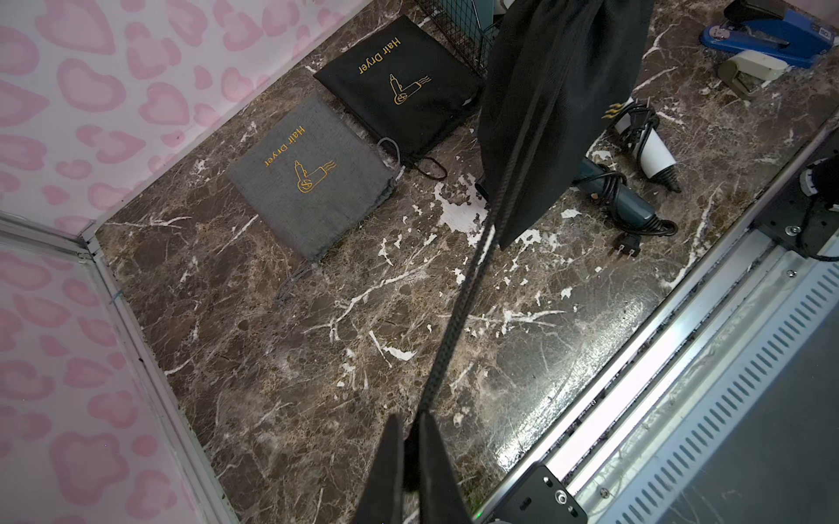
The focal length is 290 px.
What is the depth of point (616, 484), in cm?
33.7
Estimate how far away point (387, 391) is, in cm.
39.2
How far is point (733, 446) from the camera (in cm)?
33.4
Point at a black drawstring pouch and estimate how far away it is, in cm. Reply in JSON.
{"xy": [412, 93], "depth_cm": 50.3}
